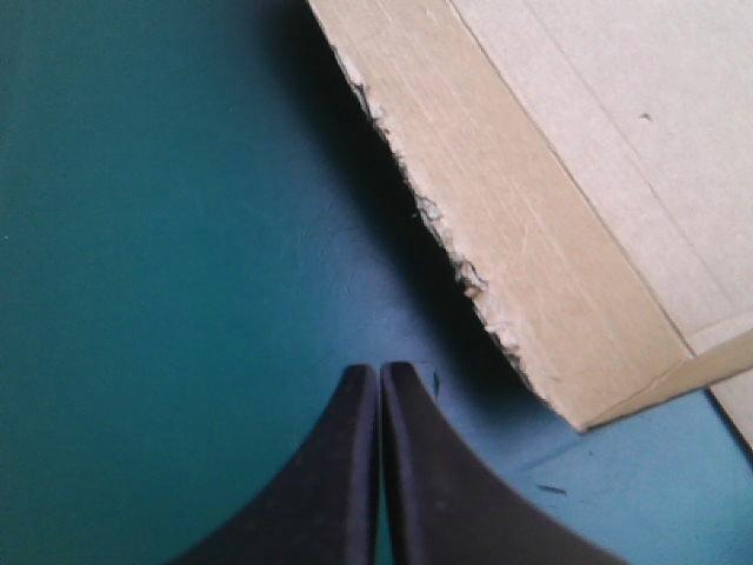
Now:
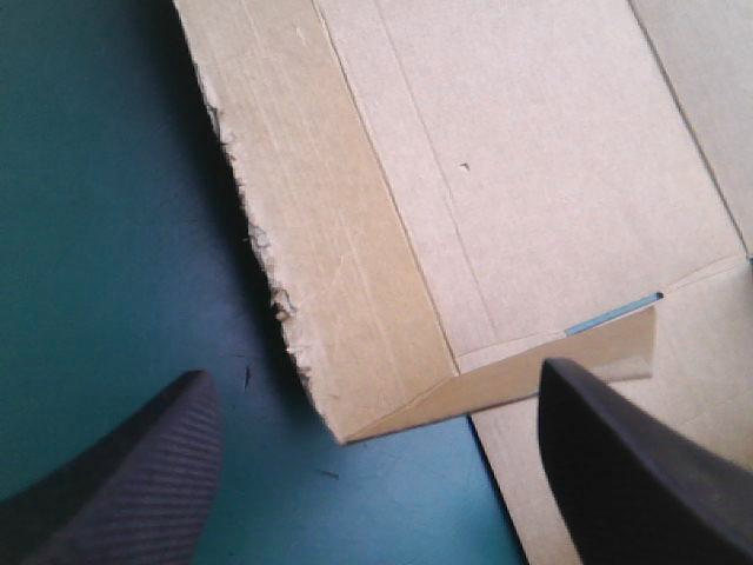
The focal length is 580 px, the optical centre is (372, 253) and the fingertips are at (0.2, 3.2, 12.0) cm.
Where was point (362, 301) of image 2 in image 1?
[561, 272]
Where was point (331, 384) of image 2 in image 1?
[547, 364]
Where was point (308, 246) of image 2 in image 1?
[486, 215]
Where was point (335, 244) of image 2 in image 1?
[514, 212]
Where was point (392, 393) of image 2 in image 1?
[623, 375]
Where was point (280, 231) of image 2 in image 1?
[451, 200]
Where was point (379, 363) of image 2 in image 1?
[598, 340]
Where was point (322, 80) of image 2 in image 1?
[463, 55]
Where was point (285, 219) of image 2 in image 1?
[454, 188]
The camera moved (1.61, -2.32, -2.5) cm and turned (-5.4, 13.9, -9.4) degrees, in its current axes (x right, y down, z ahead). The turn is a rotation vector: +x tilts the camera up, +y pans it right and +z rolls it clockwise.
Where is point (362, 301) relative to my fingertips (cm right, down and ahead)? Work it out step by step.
Match in image 1: (561, 272)
Lens distortion: small
With the camera's turn undone = (561, 272) rotated by (5.4, -13.9, 9.4) degrees = (414, 236)
Disparity in y = 236 − 301 = -65 px
Pixels from centre = 236 − 253 = -17 px
Depth = (focal length × move down − pixels from centre × move ahead) / disparity = (580 × (-2.32) − (-17) × (-2.5)) / (-65) = (-1345.6 − 42.5) / (-65) = -1388.1 / (-65) = 21.4 cm
Right of the camera = (x − centre x) × depth / focal length = (362 − 372) × 21.4 / 580 = -0.4 cm
Down from the camera = (y − centre y) × depth / focal length = (301 − 253) × 21.4 / 580 = 1.8 cm
Offset = (right, down, depth) − fingertips = (-0.4, 1.8, 21.4) − (0.2, 3.2, 12.0) = (-0.6, -1.4, 9.4) cm
Between the fingers? no
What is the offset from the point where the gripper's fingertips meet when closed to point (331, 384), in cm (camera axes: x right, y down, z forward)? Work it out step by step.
Match in image 1: (547, 364)
Lens distortion: small
With the camera's turn undone = (547, 364) rotated by (5.4, -13.9, 9.4) degrees = (386, 319)
Disparity in y = 319 − 384 = -65 px
Pixels from centre = 319 − 253 = 66 px
Depth = (focal length × move down − pixels from centre × move ahead) / disparity = (580 × (-2.32) − 66 × (-2.5)) / (-65) = (-1345.6 − (-165)) / (-65) = -1180.6 / (-65) = 18.2 cm
Right of the camera = (x − centre x) × depth / focal length = (331 − 372) × 18.2 / 580 = -1.3 cm
Down from the camera = (y − centre y) × depth / focal length = (384 − 253) × 18.2 / 580 = 4.1 cm
Offset = (right, down, depth) − fingertips = (-1.3, 4.1, 18.2) − (0.2, 3.2, 12.0) = (-1.5, 0.9, 6.2) cm
Between the fingers? no
